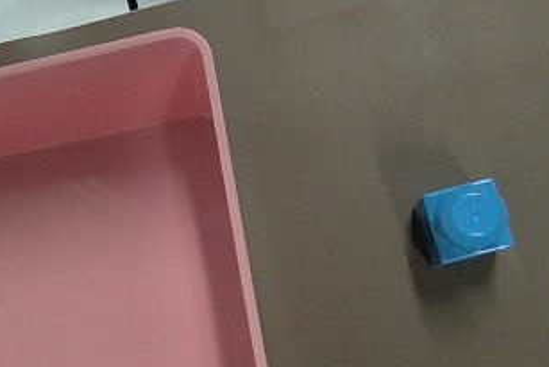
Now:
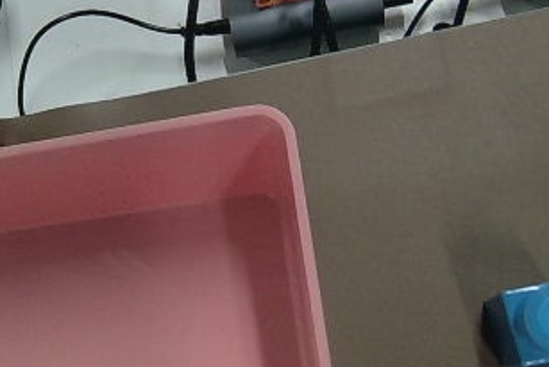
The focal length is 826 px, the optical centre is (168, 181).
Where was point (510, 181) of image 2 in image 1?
[437, 91]
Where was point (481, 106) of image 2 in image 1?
[409, 19]
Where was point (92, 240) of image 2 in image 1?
[41, 169]
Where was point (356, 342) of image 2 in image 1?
[294, 252]
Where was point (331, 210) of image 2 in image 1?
[268, 128]
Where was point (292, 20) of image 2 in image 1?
out of view
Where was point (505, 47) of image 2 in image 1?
out of view
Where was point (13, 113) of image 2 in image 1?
out of view
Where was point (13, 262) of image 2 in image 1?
out of view
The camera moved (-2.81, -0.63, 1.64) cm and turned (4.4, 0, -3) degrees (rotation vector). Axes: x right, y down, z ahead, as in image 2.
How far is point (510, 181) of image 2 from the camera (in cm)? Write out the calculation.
Match in image 1: (437, 91)
Lens distortion: small
Corrected for the turn = (437, 91) rotated by (-4.4, 0, 3) degrees = (438, 169)
Parallax in x = 438 - 510 = -72 px
Pixels from centre = 438 - 168 = 270 px
Depth = (focal length * move right - pixels from centre * move ahead) / parallax = (826 * (-2.81) - 270 * 1.64) / (-72) = (-2321.06 - 442.8) / (-72) = -2763.86 / (-72) = 38.4 cm
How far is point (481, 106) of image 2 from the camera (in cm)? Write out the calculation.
Match in image 1: (409, 19)
Lens distortion: small
Corrected for the turn = (409, 19) rotated by (-4.4, 0, 3) degrees = (413, 97)
Parallax in x = 413 - 481 = -68 px
Pixels from centre = 413 - 168 = 245 px
Depth = (focal length * move right - pixels from centre * move ahead) / parallax = (826 * (-2.81) - 245 * 1.64) / (-68) = (-2321.06 - 401.8) / (-68) = -2722.86 / (-68) = 40.0 cm
